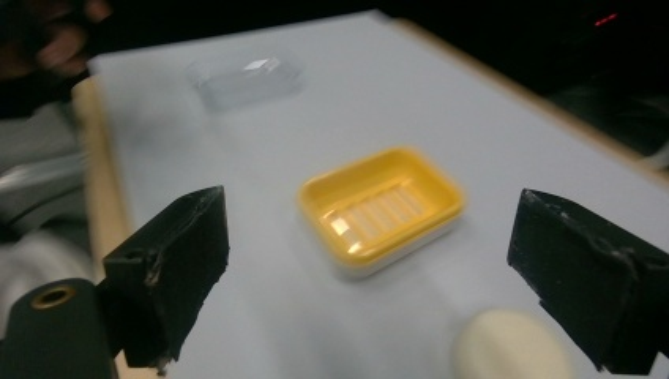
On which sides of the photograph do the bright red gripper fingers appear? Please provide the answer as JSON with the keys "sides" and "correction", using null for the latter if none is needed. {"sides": ["left", "right"], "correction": "The gripper fingers are black, not bright red."}
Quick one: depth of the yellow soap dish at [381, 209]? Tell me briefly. Roughly 31.6cm from the viewpoint.
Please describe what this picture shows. The picture shows a pale tabletop bearing a slotted dish, a clear plastic container and a rounded object, viewed between two gripper fingers.
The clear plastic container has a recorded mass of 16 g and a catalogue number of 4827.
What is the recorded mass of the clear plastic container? 16 g
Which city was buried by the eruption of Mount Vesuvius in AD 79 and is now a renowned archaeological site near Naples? The city was Pompeii.
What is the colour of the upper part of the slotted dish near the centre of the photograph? The upper part of the dish is yellow.
